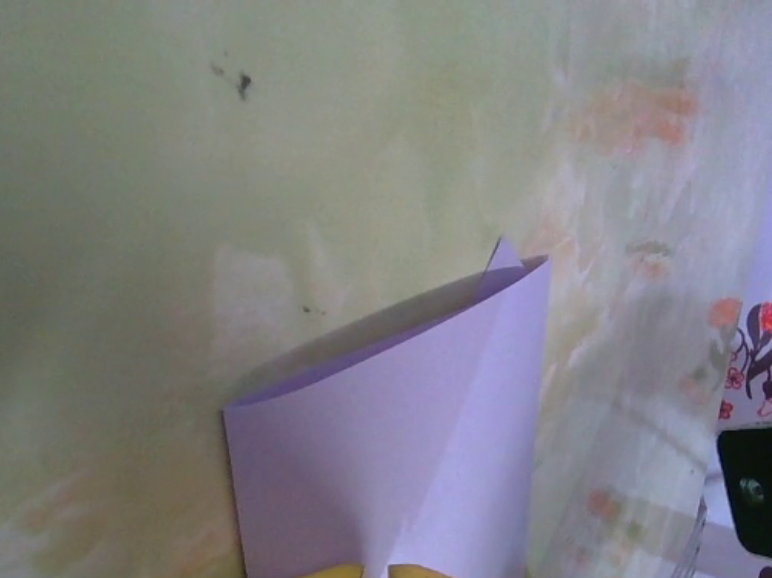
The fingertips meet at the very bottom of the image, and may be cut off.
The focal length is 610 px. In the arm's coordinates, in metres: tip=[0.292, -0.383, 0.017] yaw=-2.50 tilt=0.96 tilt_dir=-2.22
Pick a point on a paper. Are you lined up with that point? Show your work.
Paper: pixel (386, 455)
Spot straight below the gripper: (359, 549)
Gap right in the picture ≈ 0.007 m
Gap up in the picture ≈ 0.014 m
Picture right, in the arm's axes = (cos(yaw), sin(yaw)) = (cos(-2.50), sin(-2.50)) = (-0.801, -0.598)
Picture up, in the arm's axes = (-sin(yaw), cos(yaw)) = (0.598, -0.801)
Move = gap right × picture right + gap up × picture up = 0.007 × (-0.801, -0.598) + 0.014 × (0.598, -0.801) = (0.003, -0.015) m
Target = tip + move = (0.292, -0.383) + (0.003, -0.015) = (0.295, -0.398) m
Distance to move = √(0.003² + (-0.015)²) = 0.015 m
Lined up (within 0.02 m)? 0.015 < 0.02, so yes
